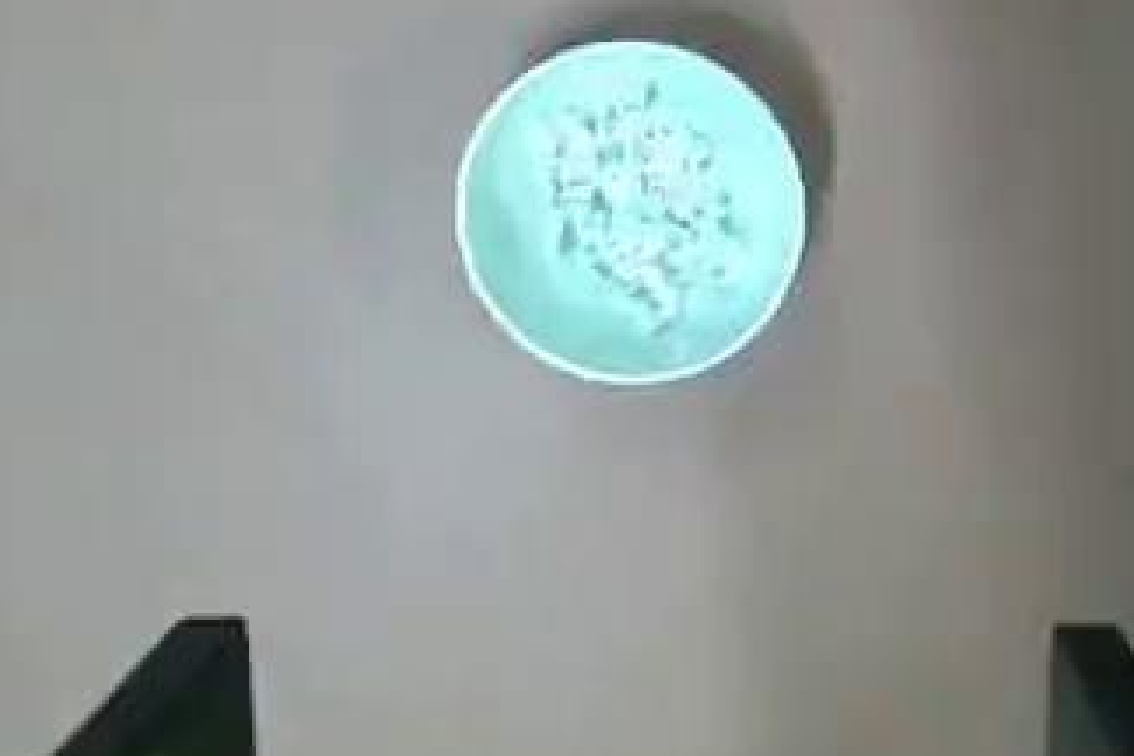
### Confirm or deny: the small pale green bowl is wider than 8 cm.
yes

